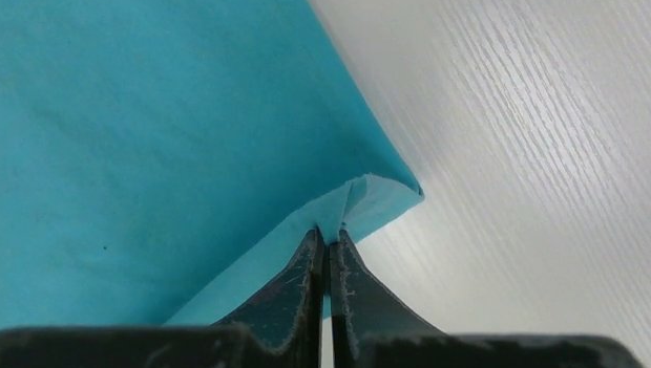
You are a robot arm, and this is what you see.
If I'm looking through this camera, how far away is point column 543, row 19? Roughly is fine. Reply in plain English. Maybe 197 mm.
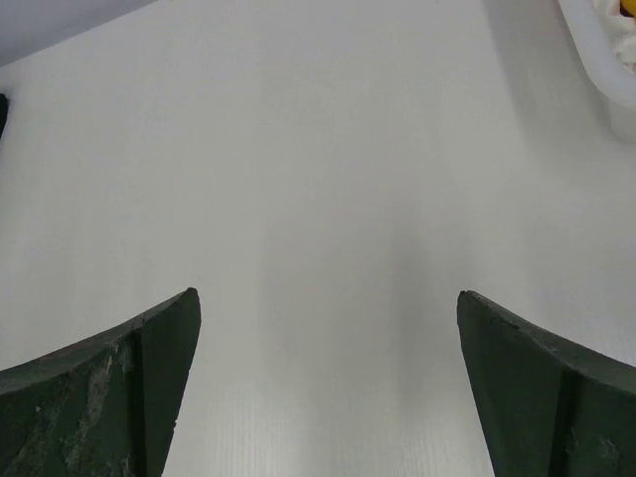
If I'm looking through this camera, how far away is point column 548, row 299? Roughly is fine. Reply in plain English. Maybe 266 mm.
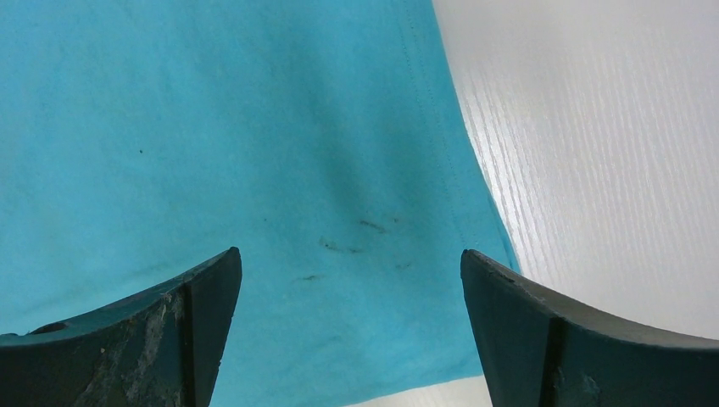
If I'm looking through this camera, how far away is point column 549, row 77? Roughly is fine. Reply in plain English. Maybe 179 mm.
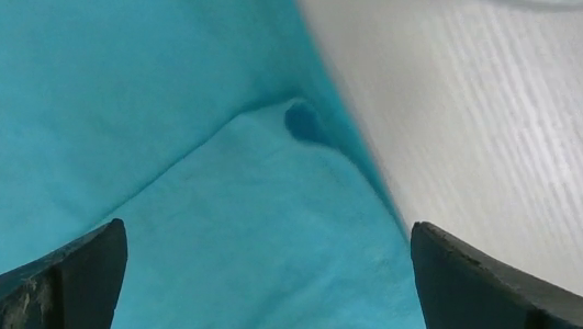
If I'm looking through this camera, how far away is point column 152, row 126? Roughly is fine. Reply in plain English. Maybe 222 mm.
